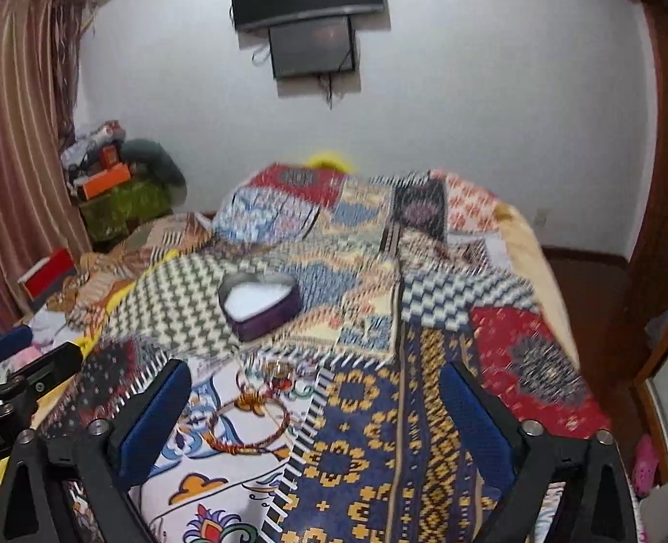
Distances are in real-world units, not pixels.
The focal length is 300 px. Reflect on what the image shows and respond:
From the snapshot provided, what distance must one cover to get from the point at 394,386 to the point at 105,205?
5.710 ft

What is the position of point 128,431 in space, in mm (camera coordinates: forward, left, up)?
(60, 56, -44)

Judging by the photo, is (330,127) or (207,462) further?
(330,127)

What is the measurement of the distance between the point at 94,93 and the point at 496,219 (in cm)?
247.0

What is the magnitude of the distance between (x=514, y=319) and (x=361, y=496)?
0.950 ft

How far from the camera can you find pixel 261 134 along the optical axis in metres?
1.45

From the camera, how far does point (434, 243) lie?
54.5 centimetres

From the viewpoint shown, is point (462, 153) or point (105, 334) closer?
point (105, 334)

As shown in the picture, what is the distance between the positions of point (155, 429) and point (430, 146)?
1.55 metres

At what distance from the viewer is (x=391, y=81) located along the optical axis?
120.6 centimetres

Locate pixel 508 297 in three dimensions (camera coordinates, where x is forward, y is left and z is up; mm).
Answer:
(360, -240, -33)

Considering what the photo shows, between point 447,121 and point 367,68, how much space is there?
1.504 ft

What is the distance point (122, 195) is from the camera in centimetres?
129.5

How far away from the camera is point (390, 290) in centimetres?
35.0

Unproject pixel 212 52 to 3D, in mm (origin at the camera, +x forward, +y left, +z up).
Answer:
(1201, 623, 1193)

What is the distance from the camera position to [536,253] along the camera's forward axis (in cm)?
54.9

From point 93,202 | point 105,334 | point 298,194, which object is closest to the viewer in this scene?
point 105,334

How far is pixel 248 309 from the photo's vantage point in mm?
333

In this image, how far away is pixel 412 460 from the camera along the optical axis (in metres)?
0.16

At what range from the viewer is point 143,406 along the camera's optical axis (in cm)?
7.2

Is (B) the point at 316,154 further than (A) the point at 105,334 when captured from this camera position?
Yes

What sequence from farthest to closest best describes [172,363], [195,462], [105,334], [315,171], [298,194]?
1. [315,171]
2. [298,194]
3. [105,334]
4. [195,462]
5. [172,363]

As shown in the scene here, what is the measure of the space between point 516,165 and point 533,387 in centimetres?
147.4
